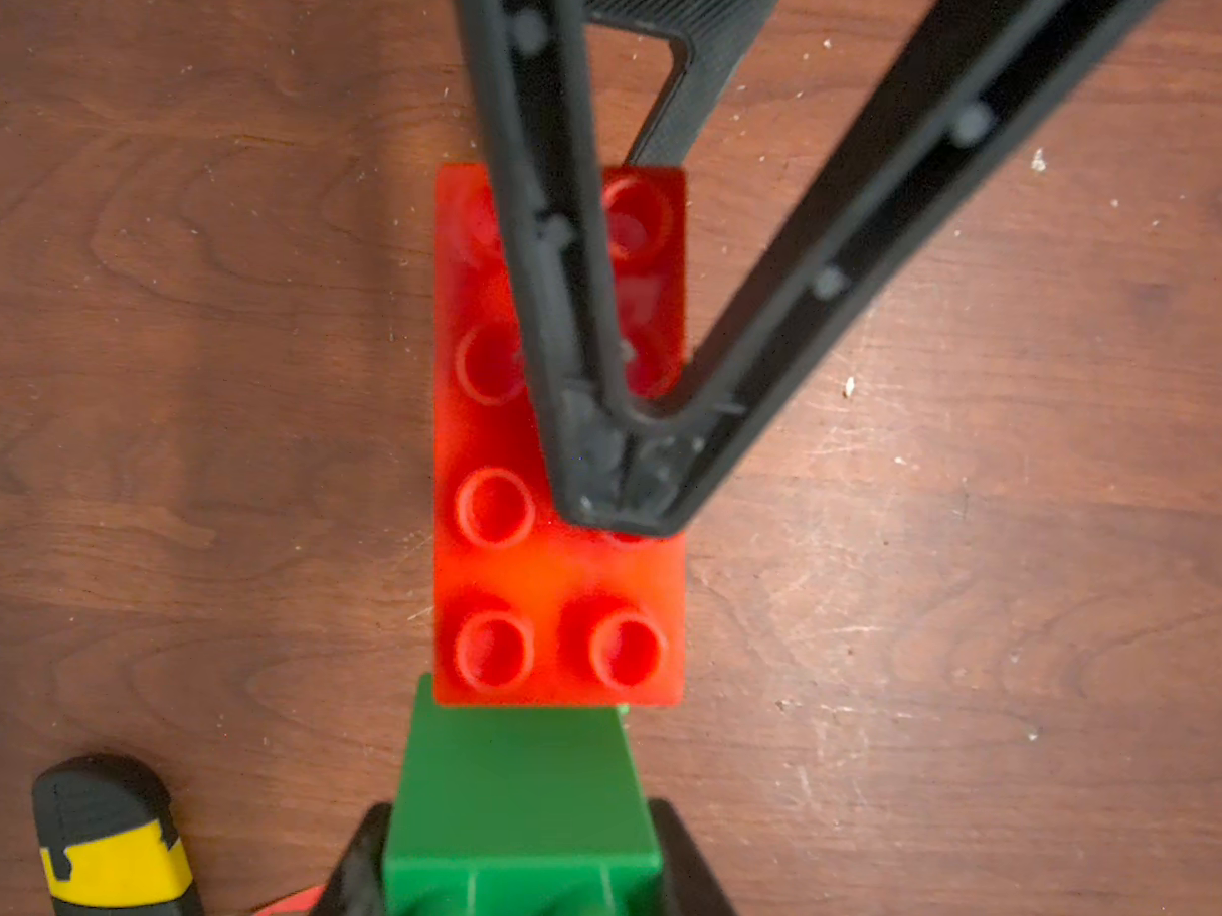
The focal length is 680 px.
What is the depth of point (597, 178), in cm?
6.2
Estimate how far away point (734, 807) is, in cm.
22.6
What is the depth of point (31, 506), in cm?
22.4
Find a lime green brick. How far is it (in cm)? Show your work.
Pixel: (523, 853)
Opposite edges: (384, 850), (659, 850)
Size in pixels = 659 - 384 = 275 px
Actual size ≈ 3.2 cm
Depth = focal length * actual size / size in pixels = 680 * 3.2 / 275 = 7.9 cm
